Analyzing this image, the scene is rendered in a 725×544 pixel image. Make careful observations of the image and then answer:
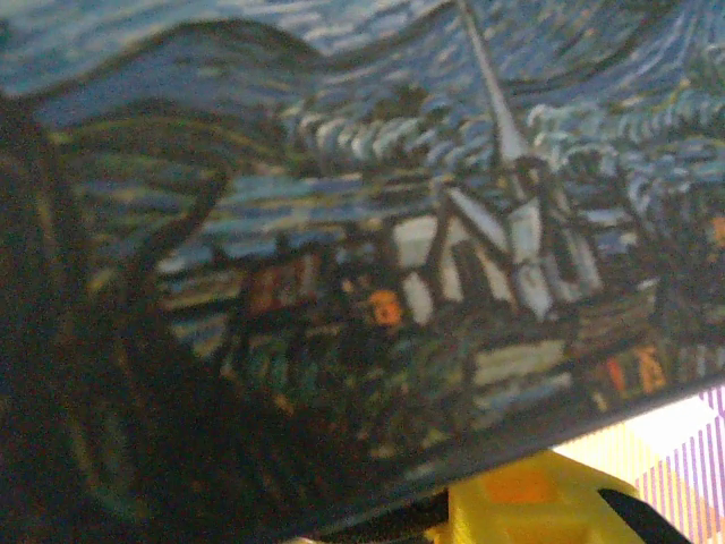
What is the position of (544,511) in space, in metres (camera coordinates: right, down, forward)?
(0.025, 0.032, 0.059)

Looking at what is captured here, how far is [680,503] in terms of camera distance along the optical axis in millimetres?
550

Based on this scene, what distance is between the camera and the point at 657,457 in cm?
57.3

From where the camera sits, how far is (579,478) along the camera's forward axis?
66 mm

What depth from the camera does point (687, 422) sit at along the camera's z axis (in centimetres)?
56.5

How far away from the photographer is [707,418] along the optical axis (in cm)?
55.4

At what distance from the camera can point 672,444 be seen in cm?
56.8

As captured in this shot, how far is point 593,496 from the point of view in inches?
2.39

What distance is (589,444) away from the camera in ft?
2.042

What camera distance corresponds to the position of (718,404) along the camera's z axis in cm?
55.1
